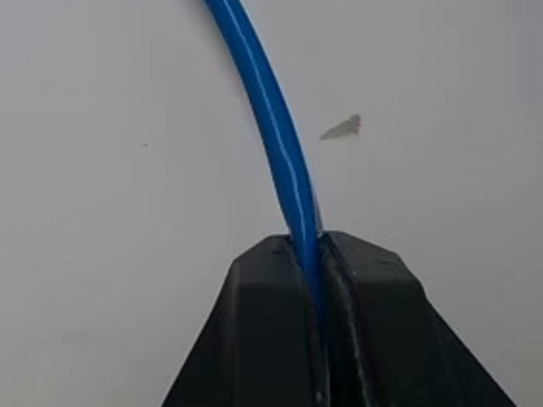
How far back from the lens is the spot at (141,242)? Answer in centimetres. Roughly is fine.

approximately 11 cm

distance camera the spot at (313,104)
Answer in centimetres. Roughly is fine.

approximately 11 cm

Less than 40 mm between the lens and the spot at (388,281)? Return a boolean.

false

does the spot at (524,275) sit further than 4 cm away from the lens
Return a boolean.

true

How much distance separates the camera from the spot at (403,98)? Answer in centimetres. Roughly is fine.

approximately 12 cm

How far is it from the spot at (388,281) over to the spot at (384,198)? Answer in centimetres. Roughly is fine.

approximately 3 cm

